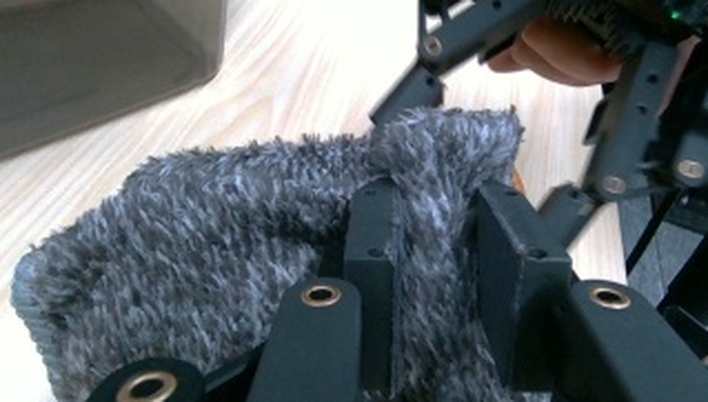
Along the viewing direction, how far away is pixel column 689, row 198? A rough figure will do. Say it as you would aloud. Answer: one hundred twenty-six centimetres
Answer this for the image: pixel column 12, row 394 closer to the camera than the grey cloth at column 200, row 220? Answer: no
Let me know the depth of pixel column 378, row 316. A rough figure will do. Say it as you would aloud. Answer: eight centimetres
